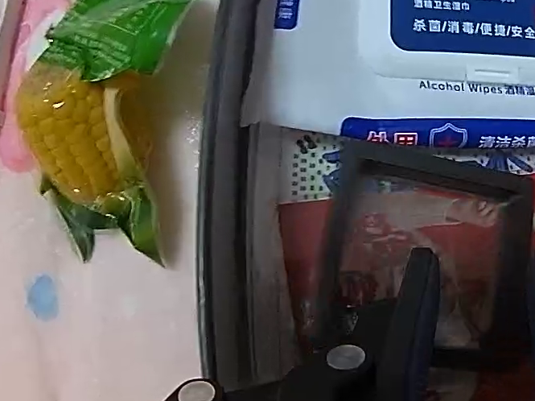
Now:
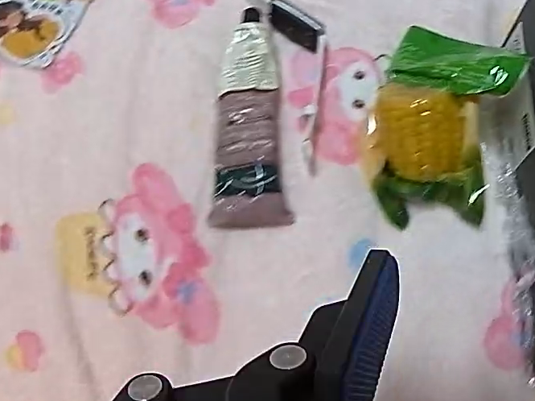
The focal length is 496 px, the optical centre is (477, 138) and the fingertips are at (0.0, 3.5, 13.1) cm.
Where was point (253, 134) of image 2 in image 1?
out of view
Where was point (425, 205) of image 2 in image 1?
[105, 229]
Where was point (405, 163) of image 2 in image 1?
[58, 182]
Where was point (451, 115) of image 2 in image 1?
[87, 114]
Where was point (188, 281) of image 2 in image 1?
out of view
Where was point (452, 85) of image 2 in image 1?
[84, 65]
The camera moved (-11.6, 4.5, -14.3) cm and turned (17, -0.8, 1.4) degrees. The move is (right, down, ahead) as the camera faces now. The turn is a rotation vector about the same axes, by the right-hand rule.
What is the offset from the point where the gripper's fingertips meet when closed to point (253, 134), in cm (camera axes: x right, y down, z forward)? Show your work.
Same point in image 1: out of view, so can't triangulate
Depth by eye ≈ 25.7 cm
Right of the camera ≈ -12.5 cm
Down from the camera ≈ -0.2 cm
From the fingertips = (right, down, depth) - fingertips = (-12.5, -0.2, 25.7) - (0.0, 3.5, 13.1) = (-12.5, -3.7, 12.6) cm
If I closed now, would that point be between the fingertips? no
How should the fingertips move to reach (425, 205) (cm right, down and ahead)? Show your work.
Same point in image 1: (105, 229)
Lens distortion: too large to triangulate
Depth by eye ≈ 28.4 cm
Right of the camera = (x - centre x) × depth / focal length = (425 - 477) × 28.4 / 496 = -3.0 cm
Down from the camera = (y - centre y) × depth / focal length = (205 - 138) × 28.4 / 496 = 3.8 cm
From the fingertips = (right, down, depth) - fingertips = (-3.0, 3.8, 28.4) - (0.0, 3.5, 13.1) = (-3.0, 0.3, 15.3) cm
If I closed now, would that point be between the fingertips? no
